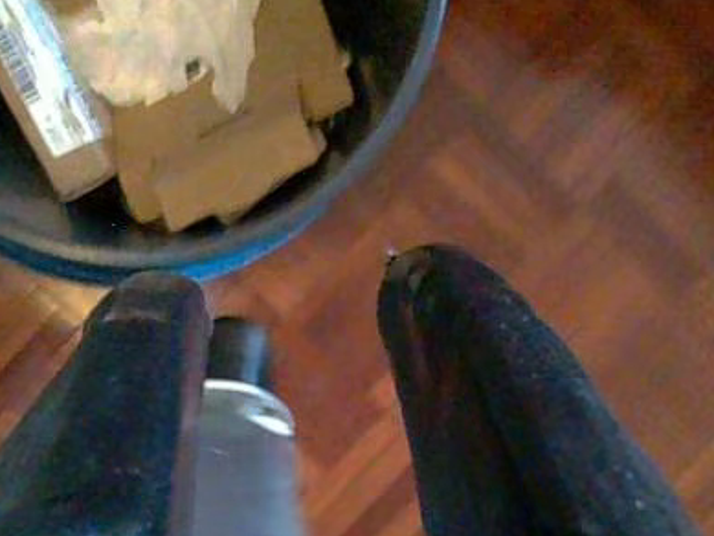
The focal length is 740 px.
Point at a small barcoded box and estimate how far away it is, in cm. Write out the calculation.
Pixel: (35, 72)
Endpoints: (9, 105), (73, 69)
Apparent span = sqrt((73 - 9)**2 + (105 - 69)**2) = 73 px
Physical span ~ 4.6 cm
Distance = focal length * physical span / apparent span = 740 * 4.6 / 73 = 46.6 cm
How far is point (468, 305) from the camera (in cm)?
7.6
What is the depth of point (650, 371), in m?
0.679
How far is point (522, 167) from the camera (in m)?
0.648
